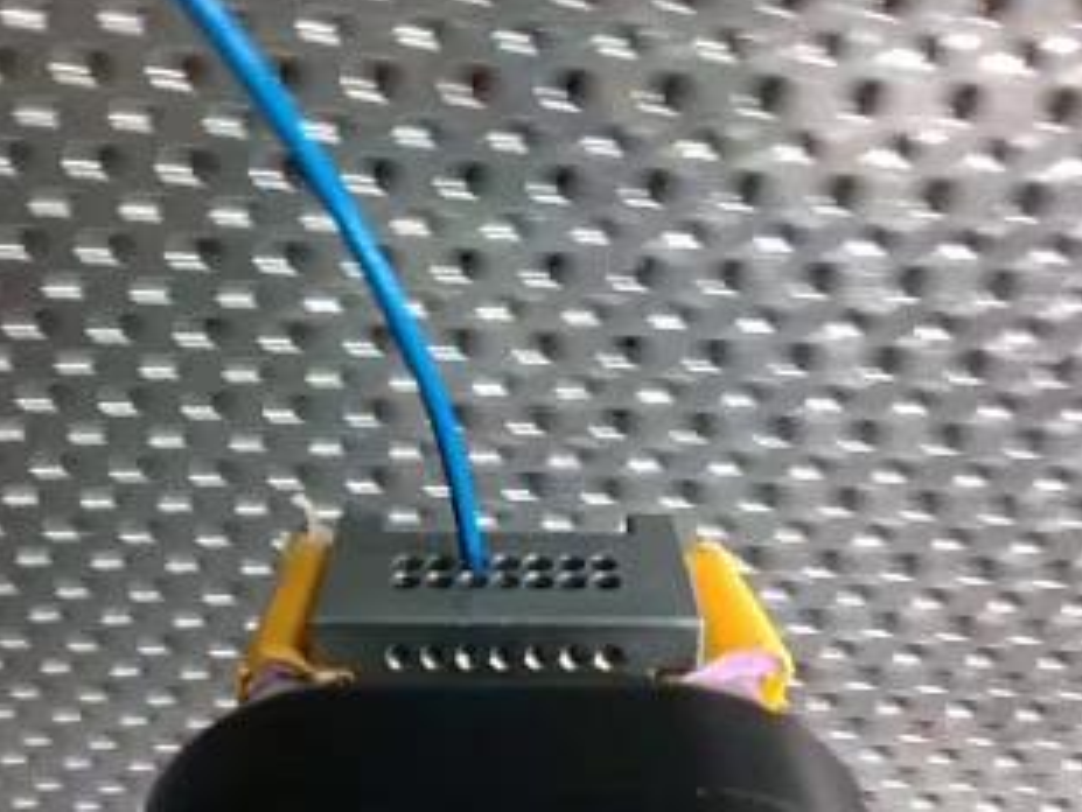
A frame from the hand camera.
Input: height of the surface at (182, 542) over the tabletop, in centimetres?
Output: 0.0
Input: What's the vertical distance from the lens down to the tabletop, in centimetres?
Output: 22.4
